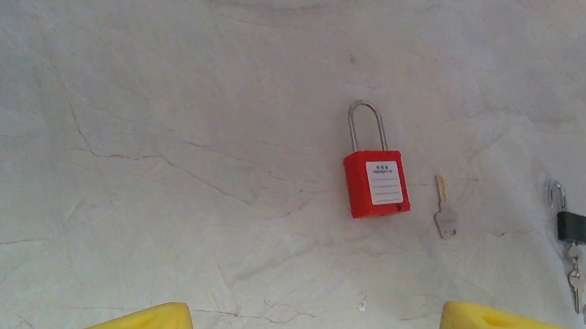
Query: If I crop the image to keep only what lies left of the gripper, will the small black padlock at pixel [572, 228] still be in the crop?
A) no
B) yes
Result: A) no
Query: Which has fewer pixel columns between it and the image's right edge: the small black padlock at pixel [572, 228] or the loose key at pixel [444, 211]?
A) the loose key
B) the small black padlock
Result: B) the small black padlock
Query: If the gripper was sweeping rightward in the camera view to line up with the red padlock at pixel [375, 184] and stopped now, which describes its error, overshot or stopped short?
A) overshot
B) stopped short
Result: B) stopped short
